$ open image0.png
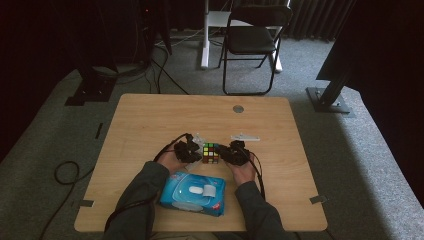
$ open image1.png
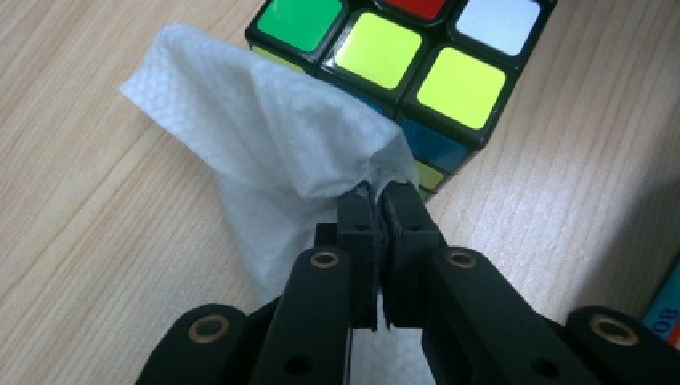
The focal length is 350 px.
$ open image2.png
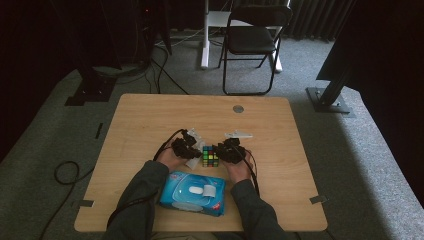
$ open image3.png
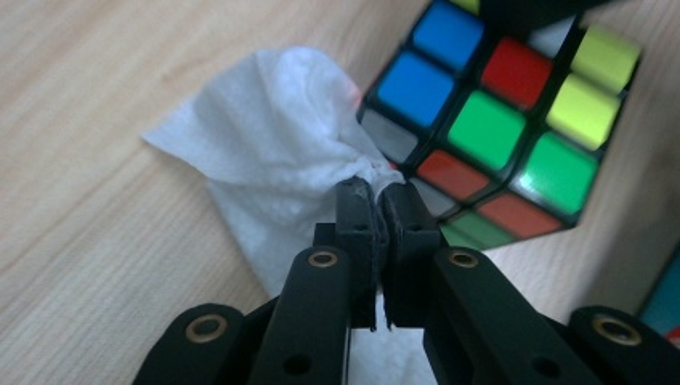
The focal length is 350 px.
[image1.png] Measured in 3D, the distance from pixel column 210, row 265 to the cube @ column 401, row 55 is nine centimetres.
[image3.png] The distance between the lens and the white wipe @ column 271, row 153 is nine centimetres.
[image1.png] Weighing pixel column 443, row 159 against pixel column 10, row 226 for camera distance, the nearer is pixel column 443, row 159.
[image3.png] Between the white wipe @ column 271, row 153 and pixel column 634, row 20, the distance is twenty centimetres.
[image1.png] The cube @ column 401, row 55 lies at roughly seven centimetres from the camera.
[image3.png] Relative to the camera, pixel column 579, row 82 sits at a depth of nine centimetres.
